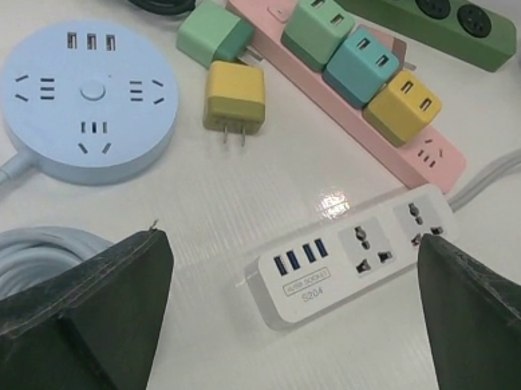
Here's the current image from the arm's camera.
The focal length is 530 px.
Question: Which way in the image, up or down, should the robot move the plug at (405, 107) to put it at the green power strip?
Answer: up

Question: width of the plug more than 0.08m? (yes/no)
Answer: no

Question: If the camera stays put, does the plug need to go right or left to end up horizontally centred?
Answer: left

